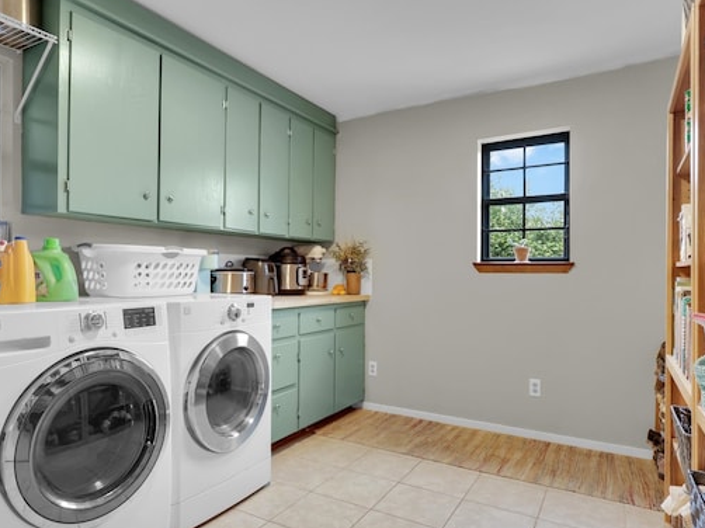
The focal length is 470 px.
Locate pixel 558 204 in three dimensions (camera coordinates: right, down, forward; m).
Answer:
(1.35, -0.39, 3.25)

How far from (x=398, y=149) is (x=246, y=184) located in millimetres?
1274

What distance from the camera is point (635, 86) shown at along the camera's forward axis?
2960 millimetres

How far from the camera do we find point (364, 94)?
136 inches

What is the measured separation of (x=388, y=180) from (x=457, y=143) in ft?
1.88

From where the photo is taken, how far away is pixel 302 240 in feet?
12.5

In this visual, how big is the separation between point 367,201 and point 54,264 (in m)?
2.45

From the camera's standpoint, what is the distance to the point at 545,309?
10.4 feet

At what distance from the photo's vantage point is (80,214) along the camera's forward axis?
2079 millimetres

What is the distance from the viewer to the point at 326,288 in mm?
3944

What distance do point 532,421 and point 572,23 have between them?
7.77 ft

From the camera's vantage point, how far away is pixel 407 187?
12.0ft

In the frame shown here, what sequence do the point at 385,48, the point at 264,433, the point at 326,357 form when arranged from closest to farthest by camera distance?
the point at 264,433 < the point at 385,48 < the point at 326,357

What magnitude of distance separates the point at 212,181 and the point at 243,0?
3.18 ft

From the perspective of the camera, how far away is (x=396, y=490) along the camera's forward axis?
2368 mm

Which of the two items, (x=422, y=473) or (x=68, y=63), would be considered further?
(x=422, y=473)

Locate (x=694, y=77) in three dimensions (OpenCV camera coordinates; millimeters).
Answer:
(916, -499, 1357)

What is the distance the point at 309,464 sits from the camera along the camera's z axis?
266 cm

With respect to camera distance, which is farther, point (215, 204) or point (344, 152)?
point (344, 152)

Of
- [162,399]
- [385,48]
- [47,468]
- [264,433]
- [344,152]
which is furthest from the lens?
[344,152]

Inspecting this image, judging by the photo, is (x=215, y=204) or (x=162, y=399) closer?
(x=162, y=399)

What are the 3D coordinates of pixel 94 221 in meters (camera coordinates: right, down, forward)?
(-1.35, -0.22, 2.39)

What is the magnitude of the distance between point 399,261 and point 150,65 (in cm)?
213
